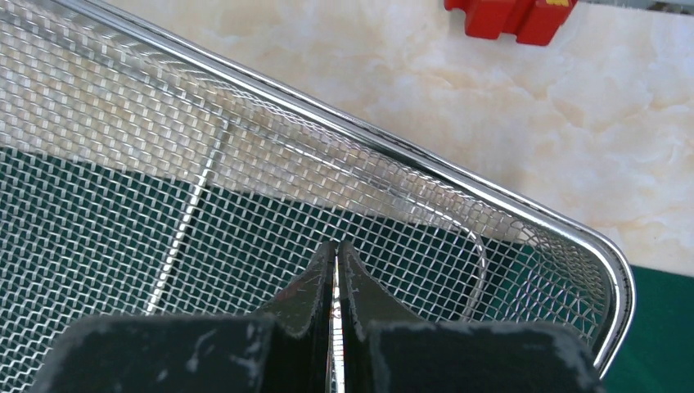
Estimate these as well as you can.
Depth estimate for the surface at [328, 168], please.
[A] 1225 millimeters
[B] 340 millimeters
[C] 179 millimeters
[D] 645 millimeters

C

Estimate depth: the surface at [603, 369].
[A] 66 millimeters
[B] 110 millimeters

B

Between the surface at [643, 295] and the surface at [400, 212], how far is it?
[A] 130 millimeters
[B] 80 millimeters

A

Looking at this photo, what's the depth of the surface at [526, 285]?
[A] 119 millimeters
[B] 79 millimeters
[C] 177 millimeters
[D] 53 millimeters

C

